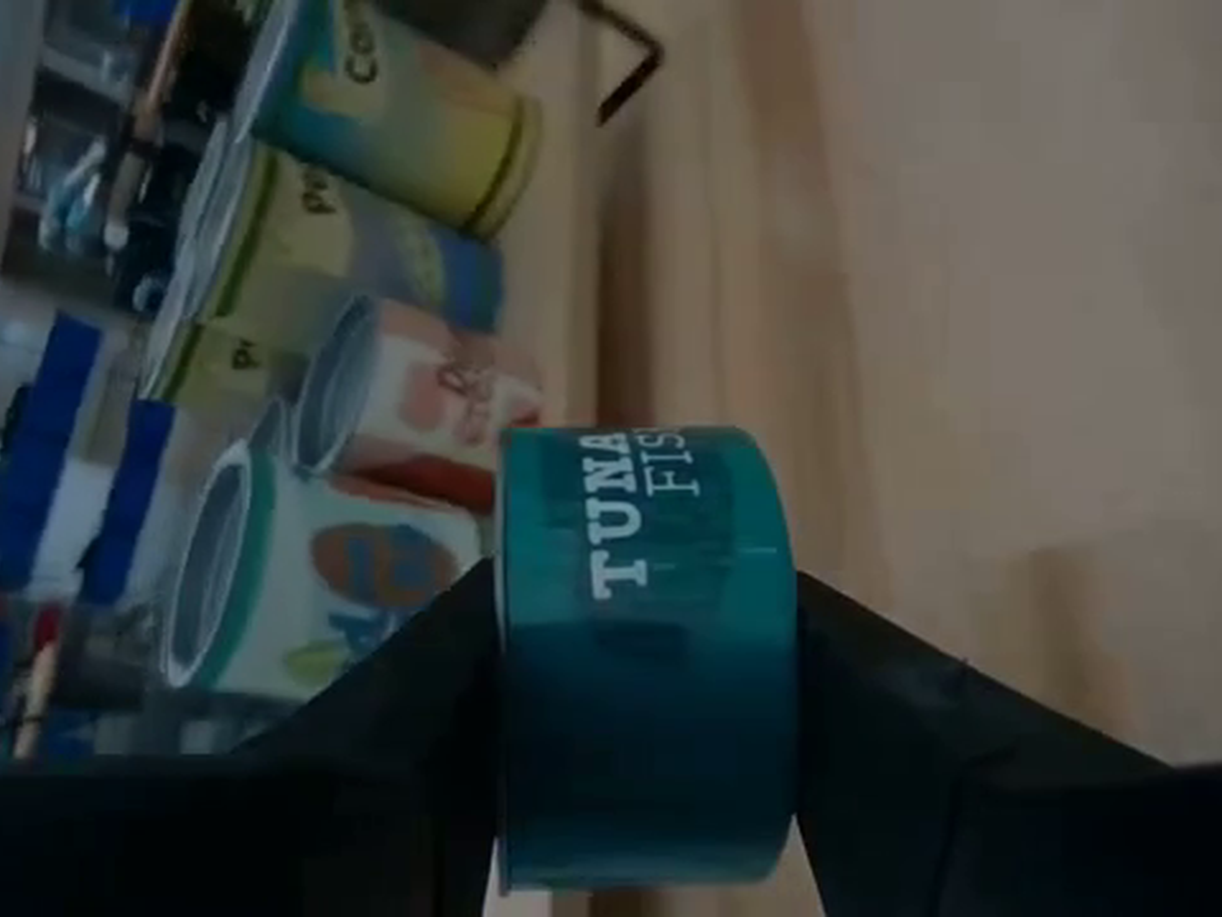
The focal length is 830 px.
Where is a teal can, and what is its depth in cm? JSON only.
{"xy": [650, 587], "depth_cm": 8.7}
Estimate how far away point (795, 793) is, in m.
0.09
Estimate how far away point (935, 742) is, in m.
0.06
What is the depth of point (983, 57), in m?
0.22
